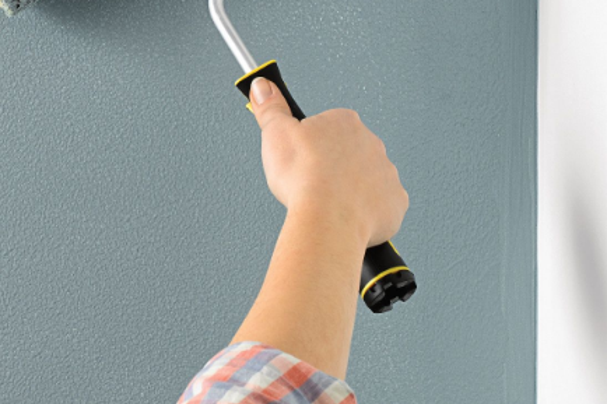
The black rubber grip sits 59 centimeters from the camera.
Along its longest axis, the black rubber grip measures 15 centimeters.
